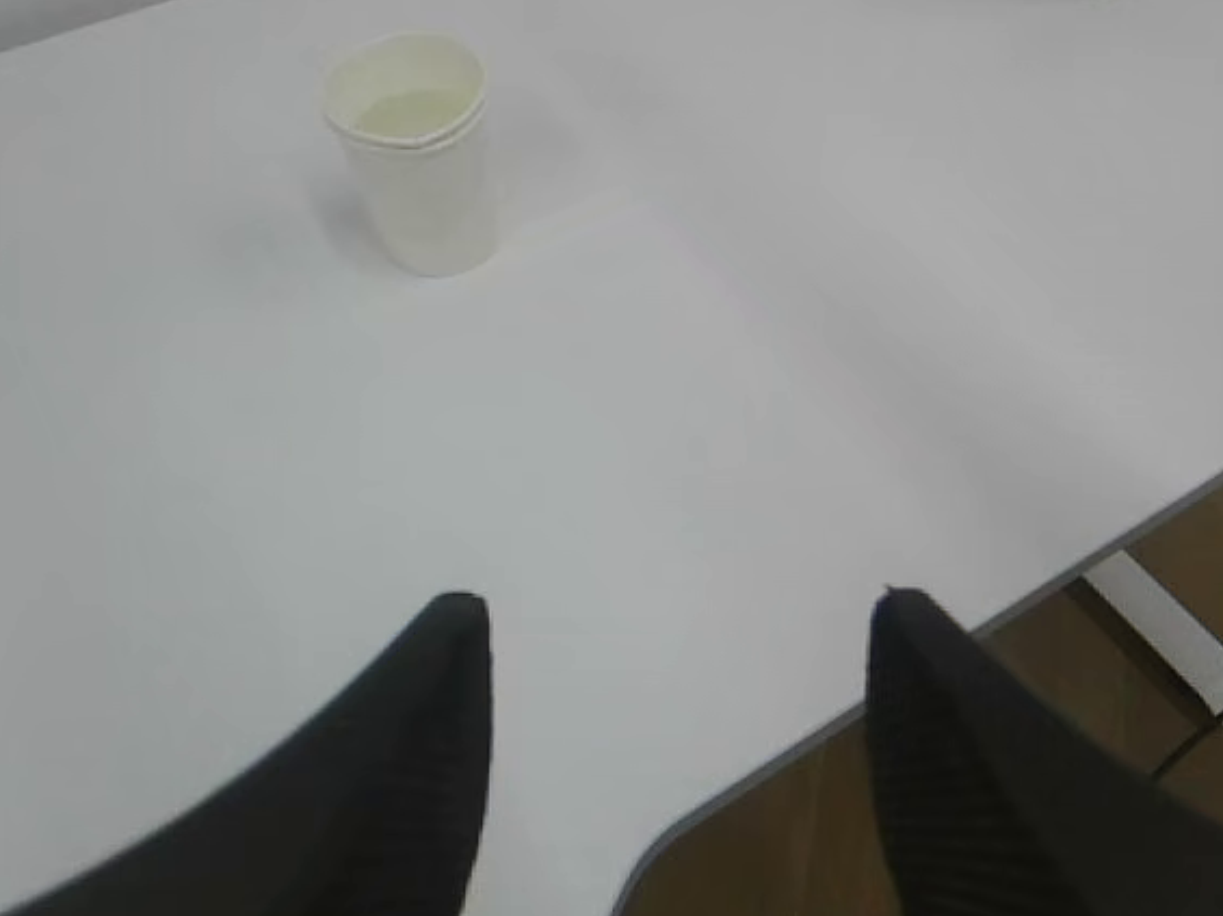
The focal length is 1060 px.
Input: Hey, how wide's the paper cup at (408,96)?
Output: around 0.056 meters
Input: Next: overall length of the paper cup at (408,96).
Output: around 0.102 meters
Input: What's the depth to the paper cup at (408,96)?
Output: around 0.469 meters
